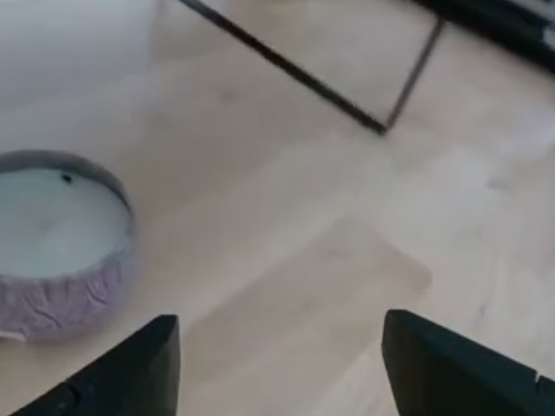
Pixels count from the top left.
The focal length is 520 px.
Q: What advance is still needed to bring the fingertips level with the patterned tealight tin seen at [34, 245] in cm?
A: 5 centimeters
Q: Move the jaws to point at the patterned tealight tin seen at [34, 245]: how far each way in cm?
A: 7 centimeters to the left, then 0 centimeters up
